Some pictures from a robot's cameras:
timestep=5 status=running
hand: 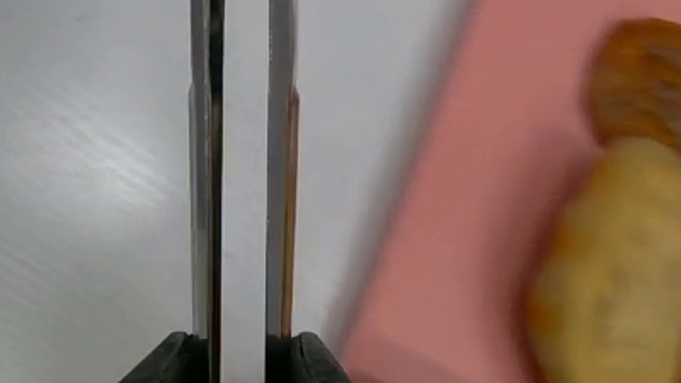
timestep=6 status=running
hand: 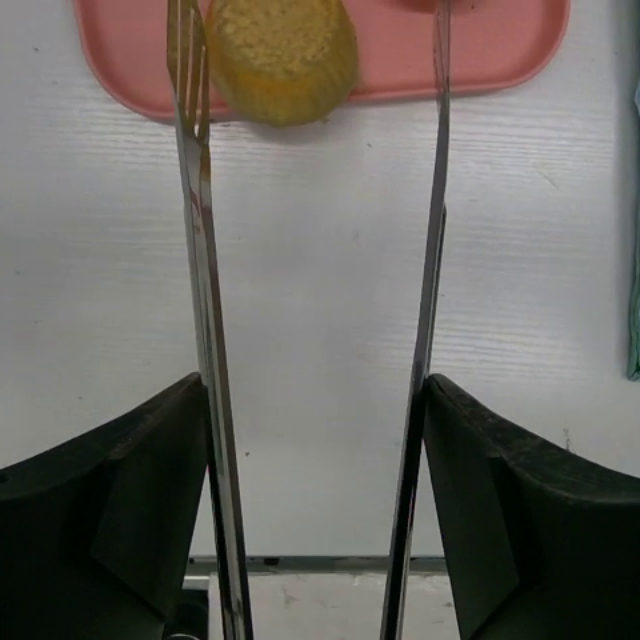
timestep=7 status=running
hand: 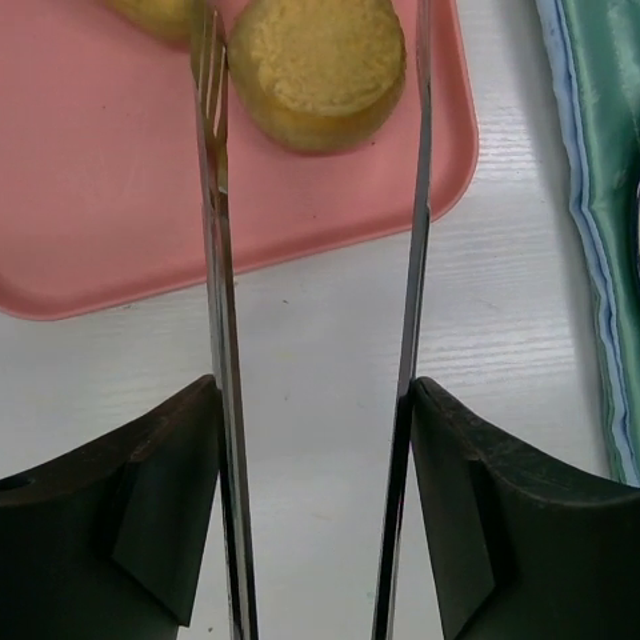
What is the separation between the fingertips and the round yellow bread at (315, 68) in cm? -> 11.0 centimetres
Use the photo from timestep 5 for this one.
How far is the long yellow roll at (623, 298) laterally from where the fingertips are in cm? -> Right by 13.2 centimetres
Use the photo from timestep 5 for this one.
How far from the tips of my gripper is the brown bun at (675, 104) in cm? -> 20.6 centimetres
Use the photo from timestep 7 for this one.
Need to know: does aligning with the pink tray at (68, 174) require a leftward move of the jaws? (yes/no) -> Yes
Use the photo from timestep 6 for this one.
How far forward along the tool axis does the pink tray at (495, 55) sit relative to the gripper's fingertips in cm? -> 17.6 centimetres
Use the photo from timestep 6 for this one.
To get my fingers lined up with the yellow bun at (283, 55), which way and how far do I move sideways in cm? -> Left by 1.4 centimetres
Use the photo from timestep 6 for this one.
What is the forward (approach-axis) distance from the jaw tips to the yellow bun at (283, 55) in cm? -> 12.1 centimetres
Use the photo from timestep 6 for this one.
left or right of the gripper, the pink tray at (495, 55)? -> Right
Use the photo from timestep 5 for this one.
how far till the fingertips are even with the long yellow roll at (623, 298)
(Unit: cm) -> 5.7 centimetres
